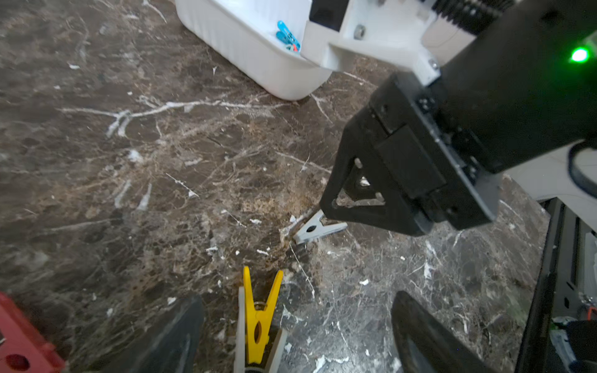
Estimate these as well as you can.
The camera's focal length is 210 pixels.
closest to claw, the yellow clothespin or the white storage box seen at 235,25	the yellow clothespin
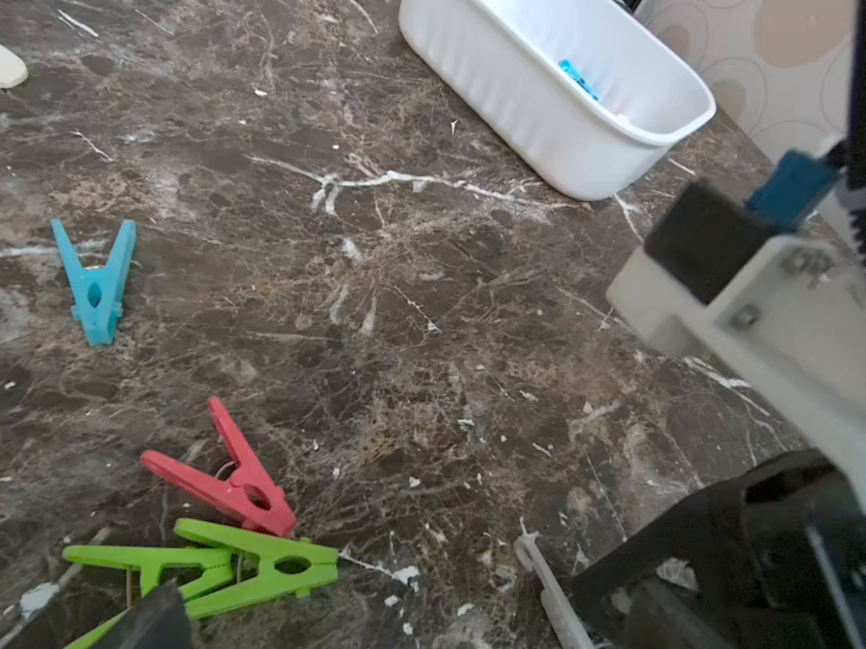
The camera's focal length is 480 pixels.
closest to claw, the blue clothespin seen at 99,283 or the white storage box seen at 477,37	the blue clothespin
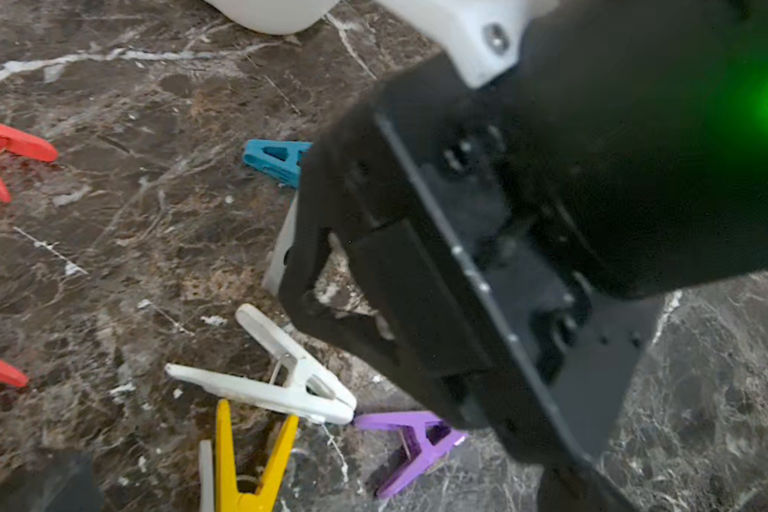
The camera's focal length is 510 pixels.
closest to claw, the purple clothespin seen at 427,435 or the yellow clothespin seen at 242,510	the yellow clothespin
